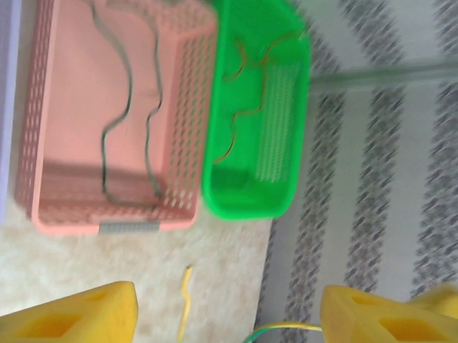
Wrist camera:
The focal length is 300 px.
Query: If the gripper is at the image centre, which way, left or right, must it move in the image to reach the purple basket at [3, 13]?
Result: left
Query: Of two statements, 'the purple basket at [3, 13] is left of the centre' and 'the purple basket at [3, 13] is right of the centre', which is false, the first or the second?
Result: the second
